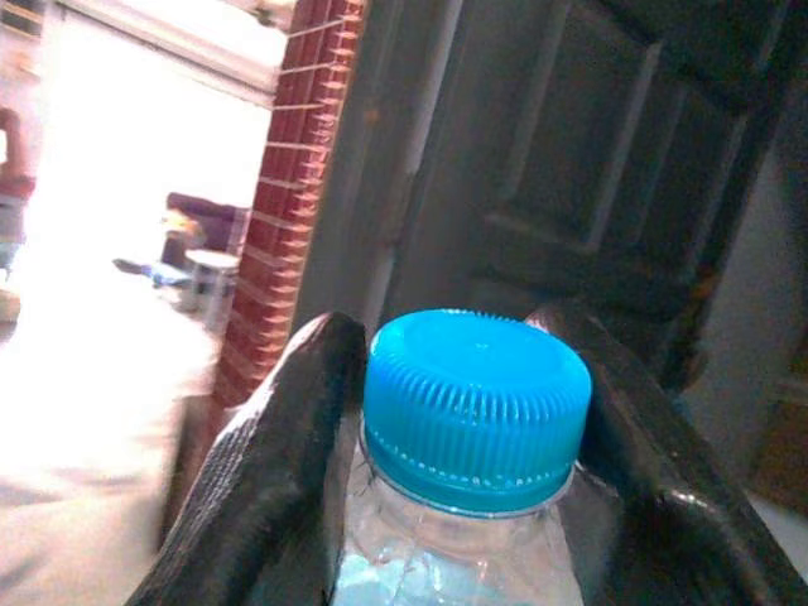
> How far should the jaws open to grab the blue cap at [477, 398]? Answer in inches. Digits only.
1.1
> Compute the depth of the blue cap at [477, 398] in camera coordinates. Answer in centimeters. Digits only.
6.2
